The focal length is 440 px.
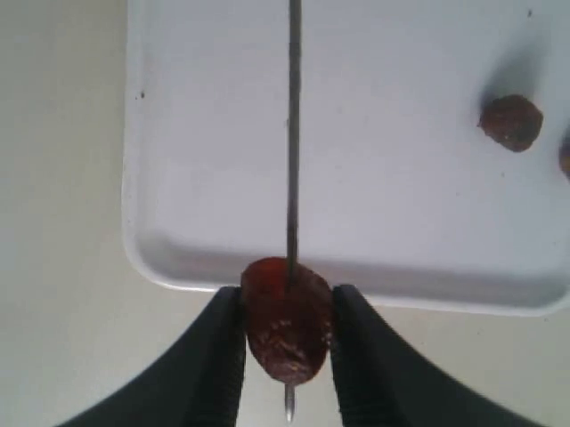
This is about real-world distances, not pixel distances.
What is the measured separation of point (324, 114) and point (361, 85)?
0.073 feet

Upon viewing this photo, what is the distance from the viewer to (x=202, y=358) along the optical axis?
8.0 cm

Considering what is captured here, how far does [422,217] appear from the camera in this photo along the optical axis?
24.2cm

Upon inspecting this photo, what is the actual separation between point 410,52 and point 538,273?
153 millimetres

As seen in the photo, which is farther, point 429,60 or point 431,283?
point 431,283

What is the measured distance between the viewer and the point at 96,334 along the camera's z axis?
0.24 metres

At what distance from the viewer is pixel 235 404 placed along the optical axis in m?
0.10

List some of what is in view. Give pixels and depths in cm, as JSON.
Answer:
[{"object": "skewer", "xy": [292, 134], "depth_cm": 22.0}, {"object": "tray", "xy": [401, 205], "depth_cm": 23.8}]

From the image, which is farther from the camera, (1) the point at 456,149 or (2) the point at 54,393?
(2) the point at 54,393

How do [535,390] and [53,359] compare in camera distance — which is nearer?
[53,359]

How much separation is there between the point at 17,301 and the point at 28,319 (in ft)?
0.04

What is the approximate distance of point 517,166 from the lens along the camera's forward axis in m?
0.24

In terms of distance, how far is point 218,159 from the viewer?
220 mm

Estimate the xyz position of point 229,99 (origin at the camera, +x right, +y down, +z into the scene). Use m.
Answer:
(-0.026, -0.047, 0.212)

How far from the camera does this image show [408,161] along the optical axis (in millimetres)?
231

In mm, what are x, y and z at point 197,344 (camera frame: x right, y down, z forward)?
(-17, 29, 86)

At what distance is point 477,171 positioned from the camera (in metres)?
0.24

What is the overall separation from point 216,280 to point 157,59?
0.12m
